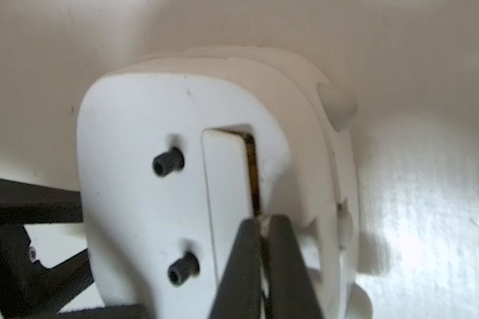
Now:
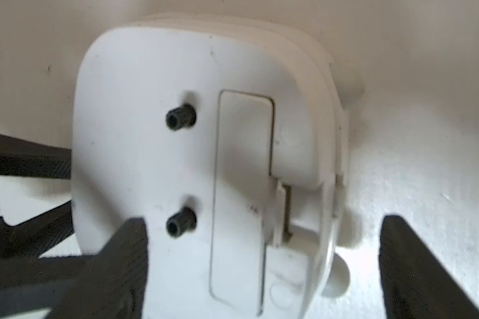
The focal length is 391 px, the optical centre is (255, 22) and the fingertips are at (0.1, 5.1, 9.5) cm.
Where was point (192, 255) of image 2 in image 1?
[201, 300]
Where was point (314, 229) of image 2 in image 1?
[315, 267]
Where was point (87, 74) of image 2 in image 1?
[84, 125]
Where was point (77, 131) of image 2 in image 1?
[83, 181]
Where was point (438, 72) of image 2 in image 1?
[448, 83]
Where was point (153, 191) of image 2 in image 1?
[156, 237]
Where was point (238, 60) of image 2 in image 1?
[214, 98]
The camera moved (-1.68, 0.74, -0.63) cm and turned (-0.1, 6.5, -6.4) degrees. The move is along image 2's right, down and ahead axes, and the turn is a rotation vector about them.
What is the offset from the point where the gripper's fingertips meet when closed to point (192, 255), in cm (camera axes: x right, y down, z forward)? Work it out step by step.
Match in image 1: (201, 300)
Lens distortion: small
Without the rotation = (201, 300) rotated by (0.1, -6.5, 6.4) degrees = (123, 296)
Shift in x = 123 − 192 = -69 px
Pixels from centre = 123 − 255 = -132 px
Depth = (focal length × move right − pixels from centre × move ahead) / shift = (391 × (-1.68) − (-132) × (-0.63)) / (-69) = (-656.88 − 83.16) / (-69) = -740.04 / (-69) = 10.7 cm
Right of the camera ≈ -1.7 cm
Down from the camera ≈ 6.0 cm
Offset = (right, down, depth) − fingertips = (-1.7, 6.0, 10.7) − (0.1, 5.1, 9.5) = (-1.8, 0.9, 1.2) cm
Between the fingers? maybe
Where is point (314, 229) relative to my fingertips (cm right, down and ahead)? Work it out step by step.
Match in image 1: (315, 267)
Lens distortion: small
Without the rotation = (315, 267) rotated by (0.1, -6.5, 6.4) degrees = (243, 267)
Shift in x = 243 − 314 = -71 px
Pixels from centre = 243 − 255 = -12 px
Depth = (focal length × move right − pixels from centre × move ahead) / shift = (391 × (-1.68) − (-12) × (-0.63)) / (-71) = (-656.88 − 7.56) / (-71) = -664.44 / (-71) = 9.4 cm
Right of the camera ≈ 1.4 cm
Down from the camera ≈ 4.6 cm
Offset = (right, down, depth) − fingertips = (1.4, 4.6, 9.4) − (0.1, 5.1, 9.5) = (1.3, -0.5, -0.1) cm
Between the fingers? yes
